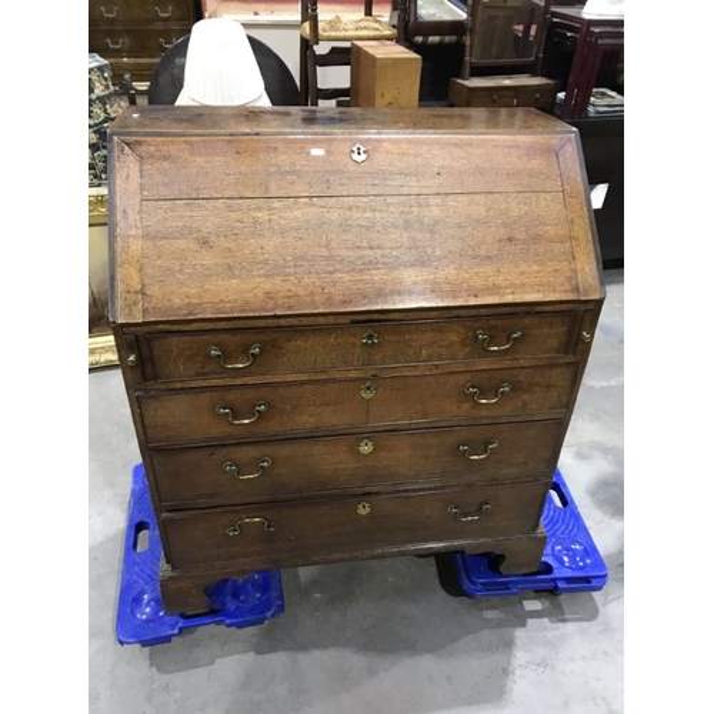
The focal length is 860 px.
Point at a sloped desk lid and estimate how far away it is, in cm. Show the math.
Pixel: (344, 213)
Opposite edges: (113, 213), (589, 209)
Size in the image = √((589 − 113)² + (213 − 209)²) = 476 px
Real size ≈ 93.2 cm
Distance from the camera = focal length × real size / size in the image = 860 × 93.2 / 476 = 168.4 cm
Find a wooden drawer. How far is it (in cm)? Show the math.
Pixel: (353, 401)
Opposite edges: (143, 419), (571, 384)
Size in the image = √((571 − 143)² + (419 − 384)²) = 429 px
Real size ≈ 89.1 cm
Distance from the camera = focal length × real size / size in the image = 860 × 89.1 / 429 = 178.6 cm
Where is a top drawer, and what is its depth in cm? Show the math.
Pixel: (356, 344)
Opposite edges: (153, 359), (567, 333)
Size in the image = √((567 − 153)² + (359 − 333)²) = 415 px
Real size ≈ 81.6 cm
Distance from the camera = focal length × real size / size in the image = 860 × 81.6 / 415 = 169.1 cm
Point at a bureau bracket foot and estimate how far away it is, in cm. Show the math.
Pixel: (190, 589)
Opposite edges: (162, 594), (250, 573)
Size in the image = √((250 − 162)² + (594 − 573)²) = 90 px
Real size ≈ 21.3 cm
Distance from the camera = focal length × real size / size in the image = 860 × 21.3 / 90 = 203.5 cm
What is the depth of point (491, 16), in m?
2.67
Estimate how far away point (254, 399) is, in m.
1.72
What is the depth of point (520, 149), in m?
1.77
